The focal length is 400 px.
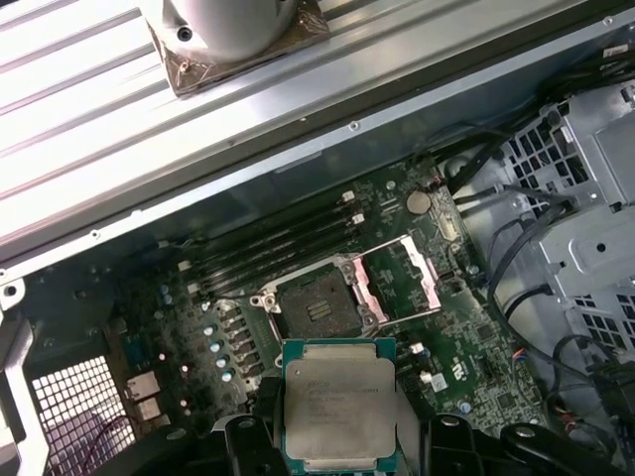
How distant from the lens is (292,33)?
0.36 m

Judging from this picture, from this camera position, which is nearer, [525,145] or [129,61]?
[525,145]

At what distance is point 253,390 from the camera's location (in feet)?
1.07

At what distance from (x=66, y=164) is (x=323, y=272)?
267 mm

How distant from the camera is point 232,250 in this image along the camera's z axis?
1.110ft

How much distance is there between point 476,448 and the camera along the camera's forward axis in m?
0.10

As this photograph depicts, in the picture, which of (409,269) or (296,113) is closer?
(409,269)

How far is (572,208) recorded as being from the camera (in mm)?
274

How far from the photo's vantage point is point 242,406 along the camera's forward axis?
319 millimetres

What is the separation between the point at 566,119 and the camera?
0.861ft

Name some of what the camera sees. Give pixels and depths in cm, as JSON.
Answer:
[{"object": "cover", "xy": [401, 278], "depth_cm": 33.5}]

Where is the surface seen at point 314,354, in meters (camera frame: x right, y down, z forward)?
(0.000, 0.044, 0.156)

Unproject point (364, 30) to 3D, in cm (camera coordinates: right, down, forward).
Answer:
(4.8, -20.5, 37.8)

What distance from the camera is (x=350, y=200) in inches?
13.09

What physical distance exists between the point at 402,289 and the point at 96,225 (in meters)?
0.23

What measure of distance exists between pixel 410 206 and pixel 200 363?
8.72 inches

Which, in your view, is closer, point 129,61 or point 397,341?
point 397,341

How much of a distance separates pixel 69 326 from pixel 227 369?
0.13 metres
